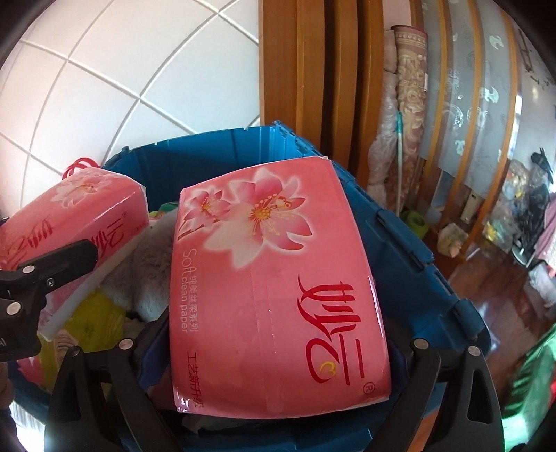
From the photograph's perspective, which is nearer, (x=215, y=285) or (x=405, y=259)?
(x=215, y=285)

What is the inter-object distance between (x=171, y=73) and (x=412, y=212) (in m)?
1.323

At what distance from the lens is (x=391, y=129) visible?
29.73 inches

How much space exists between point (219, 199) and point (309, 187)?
0.142ft

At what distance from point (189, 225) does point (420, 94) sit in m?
1.094

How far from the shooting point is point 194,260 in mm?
88

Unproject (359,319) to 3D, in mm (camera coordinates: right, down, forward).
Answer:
(31, 30, 69)

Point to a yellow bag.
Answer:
[90,319]

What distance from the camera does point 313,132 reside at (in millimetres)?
685

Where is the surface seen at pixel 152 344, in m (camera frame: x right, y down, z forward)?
(-0.048, 0.042, 0.068)

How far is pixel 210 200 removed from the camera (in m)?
0.102

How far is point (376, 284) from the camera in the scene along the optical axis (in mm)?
163

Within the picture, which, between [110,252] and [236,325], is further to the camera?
[110,252]

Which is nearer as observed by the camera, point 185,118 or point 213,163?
point 213,163

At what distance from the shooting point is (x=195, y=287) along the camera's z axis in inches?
3.24

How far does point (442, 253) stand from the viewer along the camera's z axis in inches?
35.28

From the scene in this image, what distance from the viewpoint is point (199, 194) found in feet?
0.345
